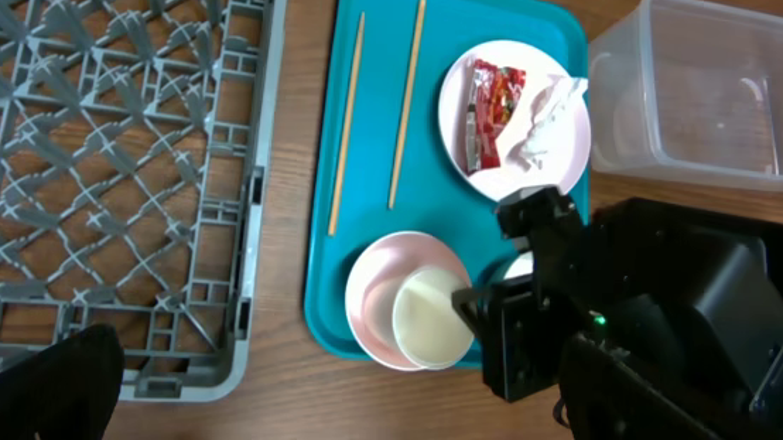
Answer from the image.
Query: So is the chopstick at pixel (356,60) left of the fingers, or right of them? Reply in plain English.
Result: Compared with the jaws, the chopstick at pixel (356,60) is off to the right.
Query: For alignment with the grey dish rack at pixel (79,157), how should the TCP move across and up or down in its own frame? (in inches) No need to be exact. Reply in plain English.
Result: To line the gripper up with the grey dish rack at pixel (79,157) in its own frame, it should move 9 inches to the left and 3 inches down.
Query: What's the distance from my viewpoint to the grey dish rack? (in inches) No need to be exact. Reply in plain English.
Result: Relative to the camera, the grey dish rack sits at a depth of 15 inches.
